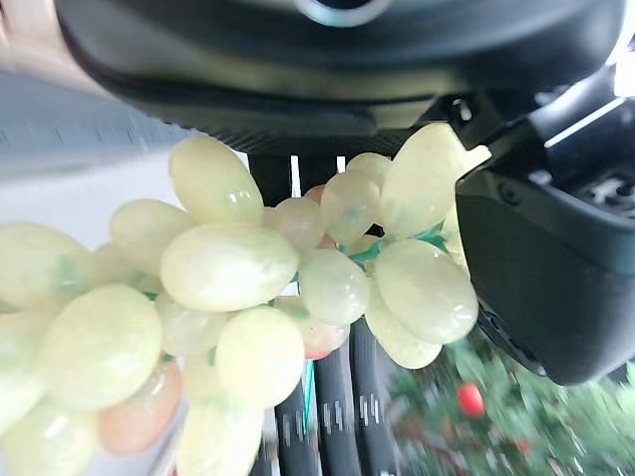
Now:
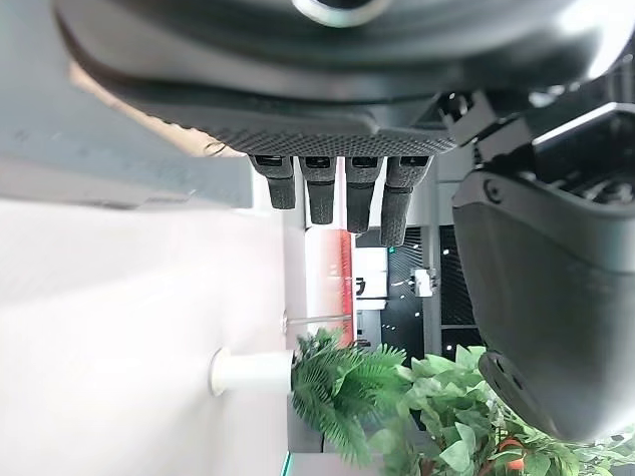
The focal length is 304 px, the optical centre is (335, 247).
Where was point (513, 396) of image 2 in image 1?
on the gripper
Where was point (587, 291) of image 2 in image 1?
on the gripper
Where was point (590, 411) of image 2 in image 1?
on the gripper
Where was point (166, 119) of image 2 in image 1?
on the gripper
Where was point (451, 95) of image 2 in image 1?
on the gripper
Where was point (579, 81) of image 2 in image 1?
on the gripper
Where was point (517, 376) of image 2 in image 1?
on the gripper
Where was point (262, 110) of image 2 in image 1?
on the gripper
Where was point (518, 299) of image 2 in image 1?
on the gripper
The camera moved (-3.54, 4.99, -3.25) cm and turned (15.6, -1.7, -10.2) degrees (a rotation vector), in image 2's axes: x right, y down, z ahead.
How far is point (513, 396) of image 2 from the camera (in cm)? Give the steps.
Same point in image 1: it moves with the camera, so can't triangulate
Depth: about 7.8 cm
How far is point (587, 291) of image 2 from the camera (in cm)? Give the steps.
Same point in image 1: it moves with the camera, so can't triangulate
Depth: about 5.3 cm
